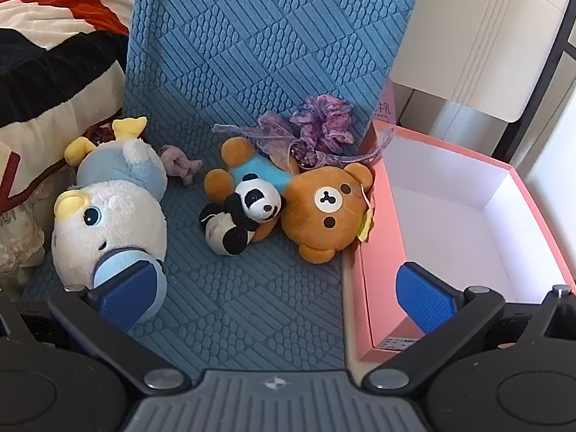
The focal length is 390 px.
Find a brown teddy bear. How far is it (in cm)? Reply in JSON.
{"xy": [324, 213], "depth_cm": 47.9}
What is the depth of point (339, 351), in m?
0.417
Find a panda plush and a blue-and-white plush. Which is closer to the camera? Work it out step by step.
Panda plush: at (230, 222), depth ≈ 47.3 cm
Blue-and-white plush: at (109, 220), depth ≈ 34.6 cm
Depths: 34.6 < 47.3
Closer: blue-and-white plush
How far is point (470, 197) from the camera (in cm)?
66.2
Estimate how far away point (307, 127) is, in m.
0.543
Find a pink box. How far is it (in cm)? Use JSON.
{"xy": [457, 211], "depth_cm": 65.5}
